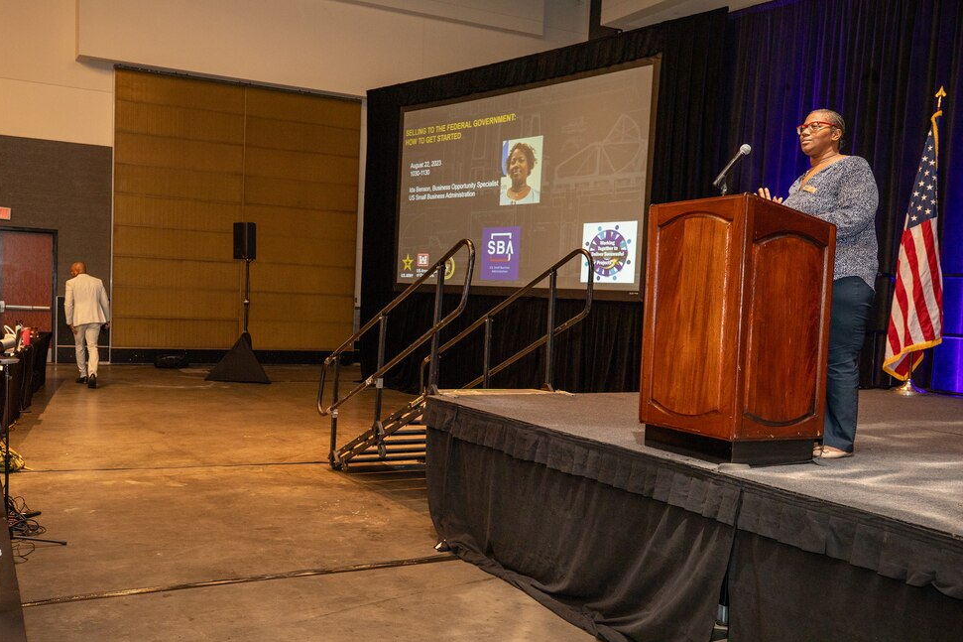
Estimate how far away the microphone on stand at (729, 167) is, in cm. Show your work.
Edge pixels: (750, 144), (720, 193)
Physical span ≈ 18.5 cm
Span in the image = √((750 − 720)² + (193 − 144)²) = 57 px
Focal length ≈ 850 px
Distance = focal length × physical span ÷ span in the image = 850 × 18.5 ÷ 57 = 275.9 cm
